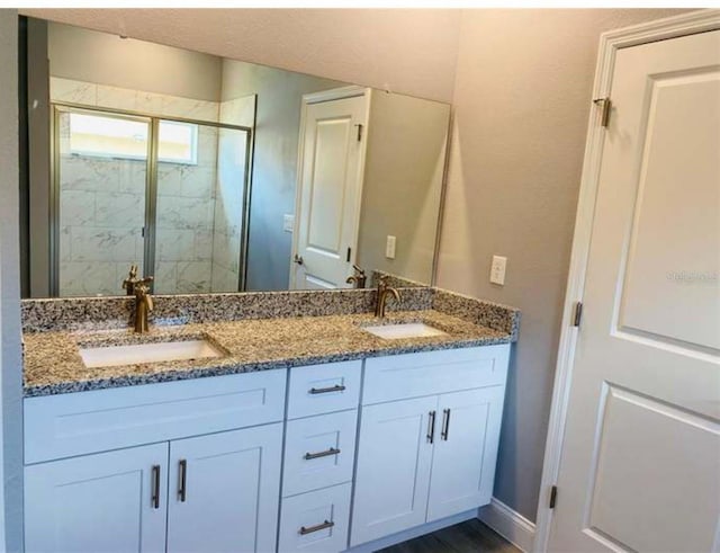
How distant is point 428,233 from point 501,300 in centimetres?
49

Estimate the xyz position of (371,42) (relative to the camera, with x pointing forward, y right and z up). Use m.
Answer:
(2.27, 0.05, 0.98)

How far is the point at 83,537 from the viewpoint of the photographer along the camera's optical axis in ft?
4.91

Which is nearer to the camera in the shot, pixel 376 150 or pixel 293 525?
pixel 293 525

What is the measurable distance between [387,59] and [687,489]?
6.39 ft

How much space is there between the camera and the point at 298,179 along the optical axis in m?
2.26

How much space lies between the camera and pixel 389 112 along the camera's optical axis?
2.41m

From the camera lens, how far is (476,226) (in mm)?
2434

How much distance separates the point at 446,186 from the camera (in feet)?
8.43

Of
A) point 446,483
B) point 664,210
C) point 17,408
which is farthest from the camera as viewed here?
point 446,483

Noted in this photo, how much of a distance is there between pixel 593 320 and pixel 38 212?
1.94 metres

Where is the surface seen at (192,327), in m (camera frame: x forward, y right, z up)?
(2.01, -0.62, -0.19)

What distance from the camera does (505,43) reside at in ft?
7.48

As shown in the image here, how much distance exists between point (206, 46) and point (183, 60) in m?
0.10

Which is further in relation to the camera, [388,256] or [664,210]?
[388,256]

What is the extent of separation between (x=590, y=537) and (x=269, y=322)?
1463mm

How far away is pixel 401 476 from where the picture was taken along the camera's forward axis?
2.09 metres

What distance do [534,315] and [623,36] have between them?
1051 mm

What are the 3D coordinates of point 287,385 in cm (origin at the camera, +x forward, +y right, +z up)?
(175, -23, -35)

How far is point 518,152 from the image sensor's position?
7.36 ft

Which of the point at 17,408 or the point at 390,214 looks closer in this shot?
the point at 17,408

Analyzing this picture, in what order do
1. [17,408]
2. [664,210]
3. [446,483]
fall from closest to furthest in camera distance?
[17,408] < [664,210] < [446,483]

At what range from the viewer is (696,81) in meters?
1.67
